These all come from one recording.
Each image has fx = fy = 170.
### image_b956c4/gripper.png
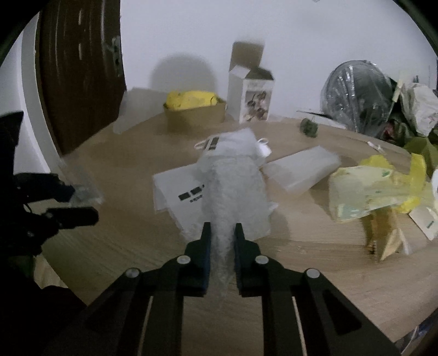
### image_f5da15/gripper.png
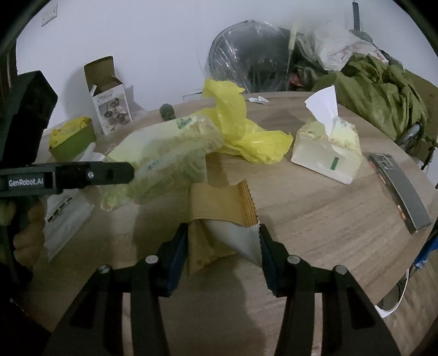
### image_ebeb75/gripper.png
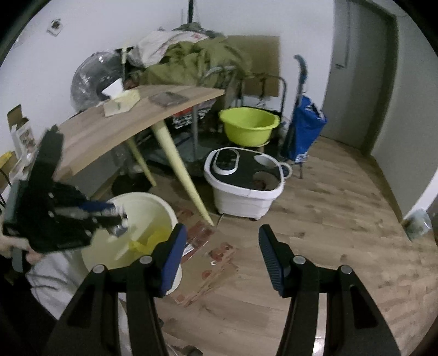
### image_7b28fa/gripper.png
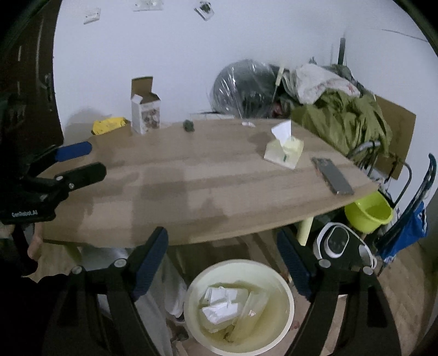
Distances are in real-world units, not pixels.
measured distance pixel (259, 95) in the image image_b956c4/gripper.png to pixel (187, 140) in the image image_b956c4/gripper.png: 21.3 centimeters
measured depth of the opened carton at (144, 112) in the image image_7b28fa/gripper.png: 53.1 centimeters
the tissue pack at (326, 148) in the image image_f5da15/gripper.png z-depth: 17.3 centimeters
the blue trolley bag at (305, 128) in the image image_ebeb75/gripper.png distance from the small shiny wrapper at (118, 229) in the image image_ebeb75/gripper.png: 117.7 centimeters
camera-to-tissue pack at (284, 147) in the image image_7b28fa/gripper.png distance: 41.3 centimeters
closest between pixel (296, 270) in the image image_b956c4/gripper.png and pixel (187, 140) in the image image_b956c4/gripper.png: pixel (296, 270) in the image image_b956c4/gripper.png
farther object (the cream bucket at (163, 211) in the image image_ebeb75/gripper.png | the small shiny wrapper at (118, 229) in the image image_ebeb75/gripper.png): the cream bucket
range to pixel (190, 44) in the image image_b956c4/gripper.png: 48.3 centimeters
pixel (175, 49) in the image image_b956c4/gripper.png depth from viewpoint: 49.4 centimeters
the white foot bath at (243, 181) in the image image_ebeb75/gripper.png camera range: 77.9 centimeters
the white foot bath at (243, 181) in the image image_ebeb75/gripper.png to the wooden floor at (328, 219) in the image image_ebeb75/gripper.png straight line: 74.4 centimeters
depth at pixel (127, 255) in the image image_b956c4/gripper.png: 15.6 centimeters
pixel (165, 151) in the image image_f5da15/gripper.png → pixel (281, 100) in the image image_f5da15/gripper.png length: 42.1 centimeters
